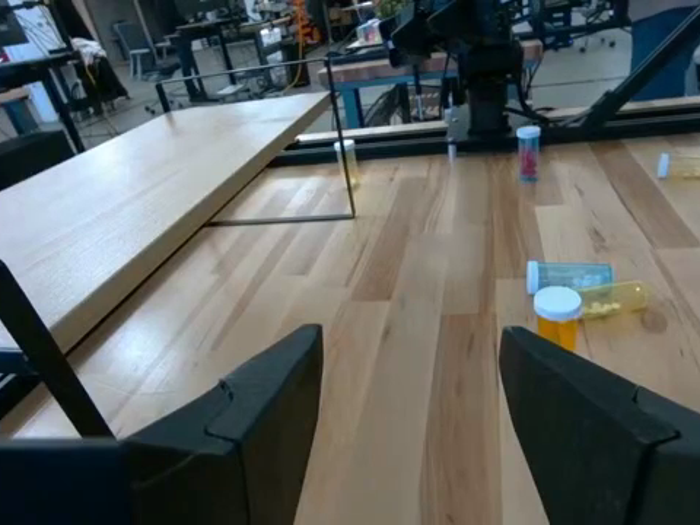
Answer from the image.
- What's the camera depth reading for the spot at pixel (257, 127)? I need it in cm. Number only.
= 40.1
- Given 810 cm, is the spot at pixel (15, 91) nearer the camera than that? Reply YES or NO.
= YES
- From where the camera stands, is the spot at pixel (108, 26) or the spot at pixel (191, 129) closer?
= spot at pixel (191, 129)
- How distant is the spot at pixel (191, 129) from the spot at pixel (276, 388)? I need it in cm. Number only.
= 42.2
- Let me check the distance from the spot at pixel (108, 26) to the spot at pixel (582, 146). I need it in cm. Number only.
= 504.0
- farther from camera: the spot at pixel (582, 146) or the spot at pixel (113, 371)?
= spot at pixel (582, 146)
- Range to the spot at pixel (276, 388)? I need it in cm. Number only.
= 7.3
